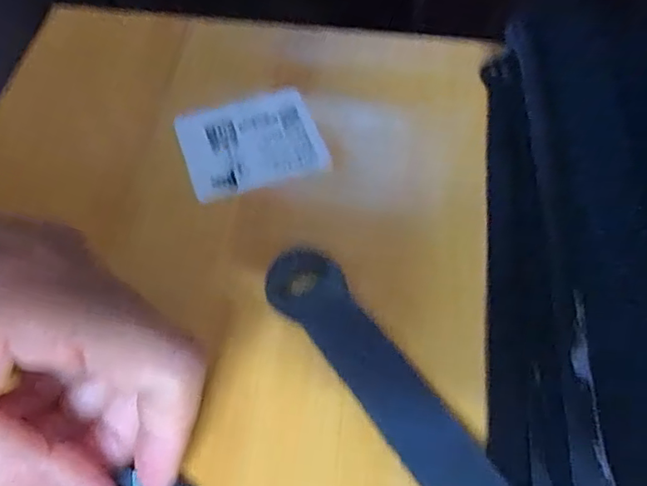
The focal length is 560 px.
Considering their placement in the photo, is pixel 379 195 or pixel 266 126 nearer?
pixel 266 126

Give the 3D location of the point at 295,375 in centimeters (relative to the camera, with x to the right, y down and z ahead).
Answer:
(-1.0, 4.5, 19.2)

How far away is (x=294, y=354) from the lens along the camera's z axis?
0.194 meters

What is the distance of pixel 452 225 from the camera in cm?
54.9

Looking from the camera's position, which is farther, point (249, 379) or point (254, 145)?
point (254, 145)

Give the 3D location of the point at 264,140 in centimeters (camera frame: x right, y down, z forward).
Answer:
(-2.7, -4.6, 25.1)

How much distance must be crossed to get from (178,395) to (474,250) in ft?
1.492

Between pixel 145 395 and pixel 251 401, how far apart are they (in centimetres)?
5.7

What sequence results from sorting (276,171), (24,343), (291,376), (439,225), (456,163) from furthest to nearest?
(439,225)
(456,163)
(276,171)
(291,376)
(24,343)

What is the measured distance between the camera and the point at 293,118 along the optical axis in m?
0.256

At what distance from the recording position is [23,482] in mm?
143

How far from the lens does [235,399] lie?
0.196 meters

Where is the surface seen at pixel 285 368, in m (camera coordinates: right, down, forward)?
(-0.013, 0.043, 0.194)

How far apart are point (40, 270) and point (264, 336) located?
87mm

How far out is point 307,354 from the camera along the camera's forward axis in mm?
193

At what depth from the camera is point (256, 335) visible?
201 mm

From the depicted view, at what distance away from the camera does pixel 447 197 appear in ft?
1.751

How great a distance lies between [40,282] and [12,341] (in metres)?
0.015

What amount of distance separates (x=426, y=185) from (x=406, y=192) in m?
0.022

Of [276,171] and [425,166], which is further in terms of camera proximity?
[425,166]

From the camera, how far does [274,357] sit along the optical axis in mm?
196

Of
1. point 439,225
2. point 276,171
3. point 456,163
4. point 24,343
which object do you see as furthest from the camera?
point 439,225

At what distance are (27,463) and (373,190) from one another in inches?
17.61
